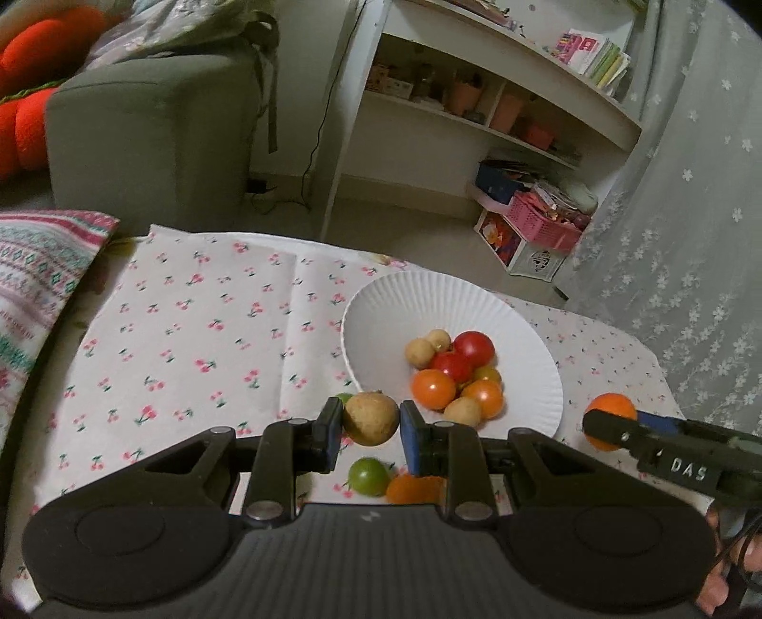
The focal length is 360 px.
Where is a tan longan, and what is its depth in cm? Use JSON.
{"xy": [370, 419], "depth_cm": 14.5}
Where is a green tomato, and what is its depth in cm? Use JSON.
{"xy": [368, 476], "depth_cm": 22.0}
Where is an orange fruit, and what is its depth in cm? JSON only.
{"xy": [412, 488], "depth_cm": 21.1}
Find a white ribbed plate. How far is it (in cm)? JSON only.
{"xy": [381, 314], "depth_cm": 31.9}
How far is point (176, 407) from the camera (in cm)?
23.2
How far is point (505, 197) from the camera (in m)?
1.196
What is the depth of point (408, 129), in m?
1.138
